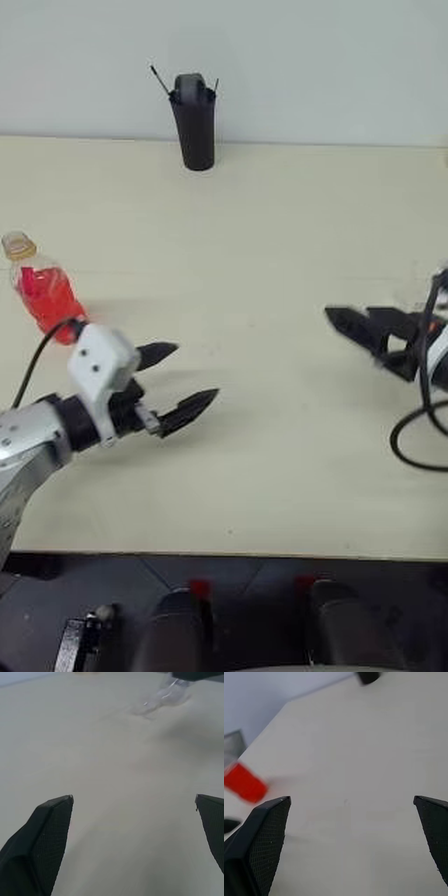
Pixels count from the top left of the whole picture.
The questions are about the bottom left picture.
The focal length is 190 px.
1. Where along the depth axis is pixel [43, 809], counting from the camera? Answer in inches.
3.0 inches
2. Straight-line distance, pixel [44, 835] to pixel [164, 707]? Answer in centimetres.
43.8 centimetres
